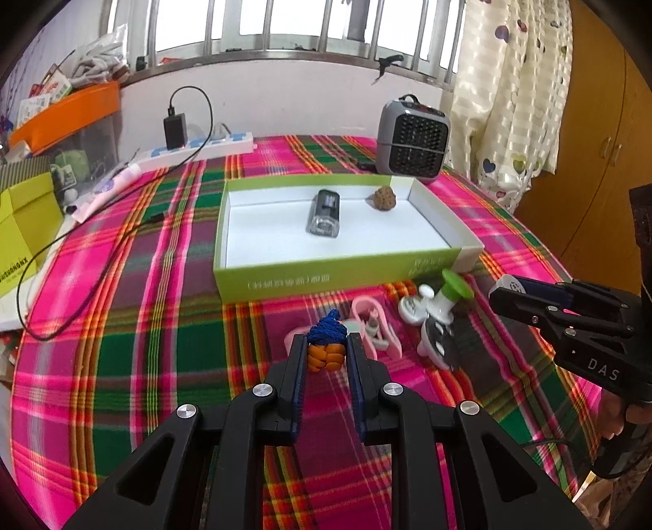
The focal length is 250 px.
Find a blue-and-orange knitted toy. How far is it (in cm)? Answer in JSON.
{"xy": [327, 337], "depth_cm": 11.7}
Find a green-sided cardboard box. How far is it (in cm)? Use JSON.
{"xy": [268, 255], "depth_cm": 22.0}
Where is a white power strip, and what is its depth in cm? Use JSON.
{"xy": [238, 142], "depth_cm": 39.0}
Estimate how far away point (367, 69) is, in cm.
48.0
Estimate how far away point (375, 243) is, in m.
0.248
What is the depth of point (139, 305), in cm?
16.6
